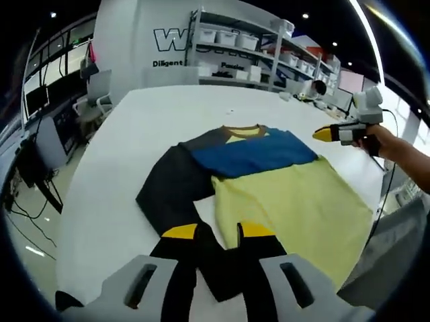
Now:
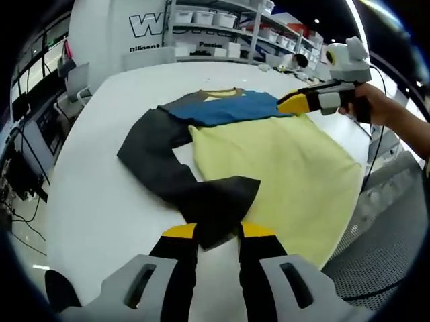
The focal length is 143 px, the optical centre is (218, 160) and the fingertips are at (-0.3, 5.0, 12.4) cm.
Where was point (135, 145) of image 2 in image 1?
[155, 192]
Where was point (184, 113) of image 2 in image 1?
[207, 158]
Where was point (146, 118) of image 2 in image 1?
[167, 158]
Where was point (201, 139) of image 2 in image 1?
[223, 194]
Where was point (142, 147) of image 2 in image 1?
[163, 195]
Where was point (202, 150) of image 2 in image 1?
[224, 207]
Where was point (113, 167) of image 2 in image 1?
[130, 210]
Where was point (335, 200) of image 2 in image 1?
[342, 253]
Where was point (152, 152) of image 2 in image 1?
[173, 205]
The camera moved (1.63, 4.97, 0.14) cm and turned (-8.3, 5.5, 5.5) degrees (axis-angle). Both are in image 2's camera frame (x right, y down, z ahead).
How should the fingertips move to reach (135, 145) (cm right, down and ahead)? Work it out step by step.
Same point in image 1: (155, 192)
Lens distortion: too large to triangulate
Estimated depth ≈ 17.4 cm
Right of the camera ≈ -11.5 cm
Down from the camera ≈ -2.1 cm
From the fingertips = (right, down, depth) − fingertips = (-11.5, -2.1, 17.4) − (-0.3, 5.0, 12.4) = (-11.2, -7.1, 5.0) cm
Between the fingers? no
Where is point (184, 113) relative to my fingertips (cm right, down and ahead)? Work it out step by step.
Same point in image 1: (207, 158)
Lens distortion: too large to triangulate
Estimated depth ≈ 25.8 cm
Right of the camera ≈ -6.5 cm
Down from the camera ≈ -9.1 cm
From the fingertips = (right, down, depth) − fingertips = (-6.5, -9.1, 25.8) − (-0.3, 5.0, 12.4) = (-6.2, -14.1, 13.4) cm
Between the fingers? no
